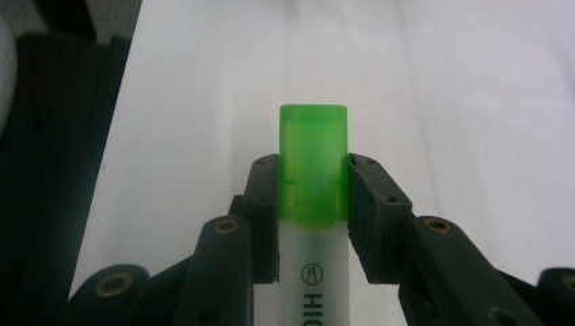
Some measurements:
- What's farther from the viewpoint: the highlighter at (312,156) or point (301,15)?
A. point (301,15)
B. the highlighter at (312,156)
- A.
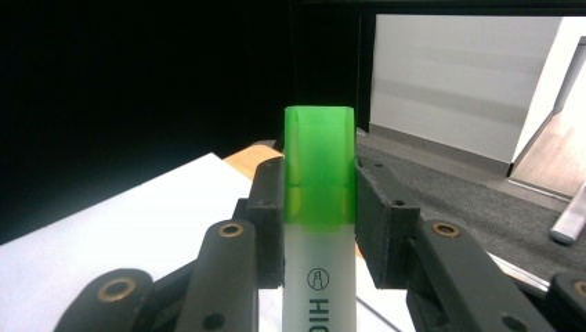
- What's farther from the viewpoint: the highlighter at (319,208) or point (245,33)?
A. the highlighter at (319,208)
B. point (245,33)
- B.
